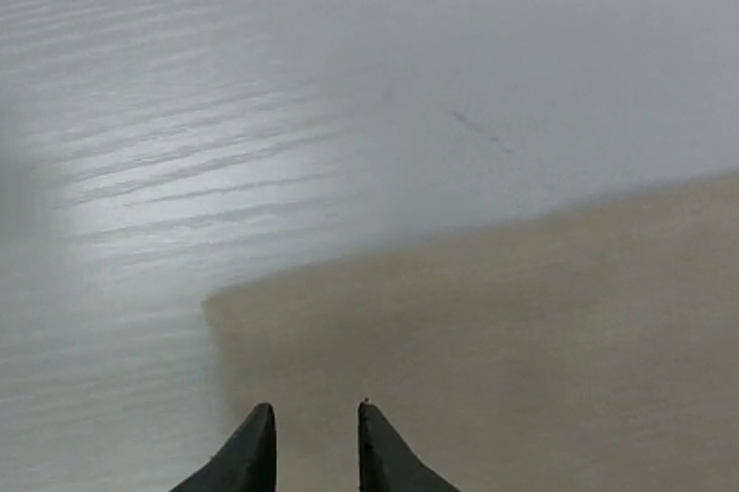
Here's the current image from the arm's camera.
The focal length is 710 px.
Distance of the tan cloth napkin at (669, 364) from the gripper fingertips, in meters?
0.117 m
